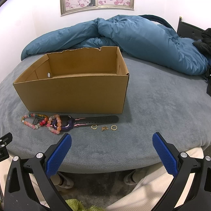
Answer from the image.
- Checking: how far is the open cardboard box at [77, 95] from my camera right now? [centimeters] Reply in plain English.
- Approximately 20.5 cm.
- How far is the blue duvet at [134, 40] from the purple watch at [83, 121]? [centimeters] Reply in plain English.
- ~44.7 cm
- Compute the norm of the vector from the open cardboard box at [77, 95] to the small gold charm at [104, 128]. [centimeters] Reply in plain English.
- Around 9.3 cm.
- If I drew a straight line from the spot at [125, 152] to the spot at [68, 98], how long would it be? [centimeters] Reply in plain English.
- It comes to 16.4 cm.
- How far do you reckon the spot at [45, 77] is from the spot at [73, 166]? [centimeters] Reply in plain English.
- approx 34.5 cm
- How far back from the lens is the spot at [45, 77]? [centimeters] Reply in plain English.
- About 34.3 cm from the camera.
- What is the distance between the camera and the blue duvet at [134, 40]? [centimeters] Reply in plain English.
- Roughly 41.0 cm.
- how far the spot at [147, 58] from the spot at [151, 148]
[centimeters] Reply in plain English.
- Somewhere around 46.4 cm.
